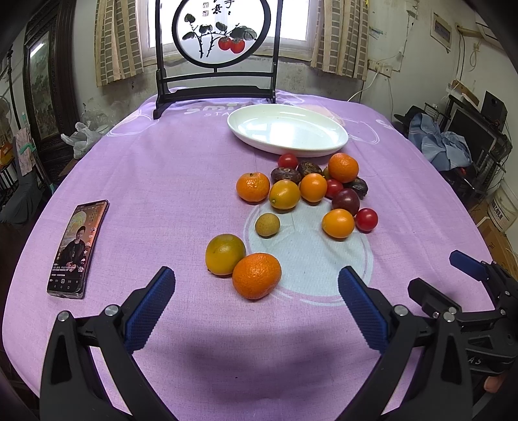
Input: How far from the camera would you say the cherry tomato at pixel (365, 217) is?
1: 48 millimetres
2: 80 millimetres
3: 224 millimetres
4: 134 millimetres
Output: 3: 224 millimetres
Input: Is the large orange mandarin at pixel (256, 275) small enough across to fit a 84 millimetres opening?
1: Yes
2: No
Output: 1: Yes
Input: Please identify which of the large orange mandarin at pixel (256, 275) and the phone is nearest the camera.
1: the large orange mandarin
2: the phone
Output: 1: the large orange mandarin
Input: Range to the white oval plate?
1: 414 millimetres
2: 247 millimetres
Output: 1: 414 millimetres
